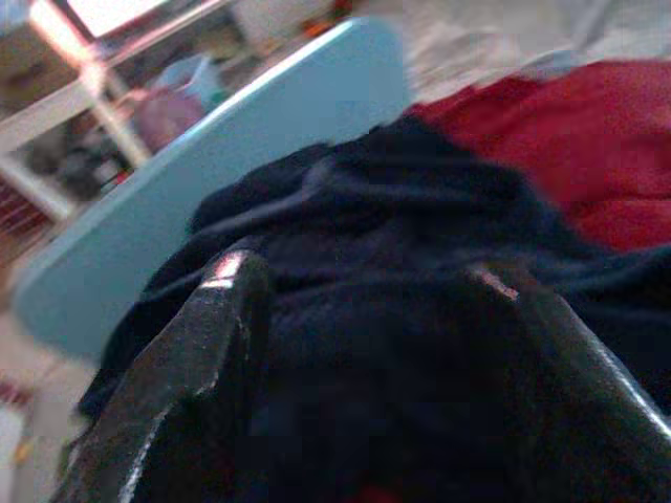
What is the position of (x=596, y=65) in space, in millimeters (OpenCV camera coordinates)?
(142, -105, 235)

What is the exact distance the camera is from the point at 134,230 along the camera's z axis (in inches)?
11.81

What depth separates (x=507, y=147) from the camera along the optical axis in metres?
0.248

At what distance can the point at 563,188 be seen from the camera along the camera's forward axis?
0.217 metres

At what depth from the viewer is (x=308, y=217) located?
188 millimetres

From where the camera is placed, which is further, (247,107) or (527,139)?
(247,107)

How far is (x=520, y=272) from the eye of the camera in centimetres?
8.3

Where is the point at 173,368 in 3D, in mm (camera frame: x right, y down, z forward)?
(-24, 16, 60)

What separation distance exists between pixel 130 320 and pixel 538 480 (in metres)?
0.211

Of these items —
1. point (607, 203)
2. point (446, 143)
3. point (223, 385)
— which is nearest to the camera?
point (223, 385)

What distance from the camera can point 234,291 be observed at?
76 mm

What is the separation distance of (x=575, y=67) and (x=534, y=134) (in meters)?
0.049

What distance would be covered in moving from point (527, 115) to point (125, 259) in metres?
0.282

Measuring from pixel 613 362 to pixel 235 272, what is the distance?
0.066 m

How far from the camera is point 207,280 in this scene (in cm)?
8.3

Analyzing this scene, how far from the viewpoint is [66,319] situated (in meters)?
0.299

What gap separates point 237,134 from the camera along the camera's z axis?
12.34 inches

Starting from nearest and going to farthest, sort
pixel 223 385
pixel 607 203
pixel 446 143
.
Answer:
1. pixel 223 385
2. pixel 607 203
3. pixel 446 143

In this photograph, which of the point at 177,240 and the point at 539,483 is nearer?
the point at 539,483

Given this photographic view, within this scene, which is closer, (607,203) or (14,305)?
(607,203)

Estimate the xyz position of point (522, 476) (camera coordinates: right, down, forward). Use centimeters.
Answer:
(3.0, 3.7, 7.1)

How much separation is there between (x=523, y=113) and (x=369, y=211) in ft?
0.433

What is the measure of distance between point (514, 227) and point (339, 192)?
2.90 inches
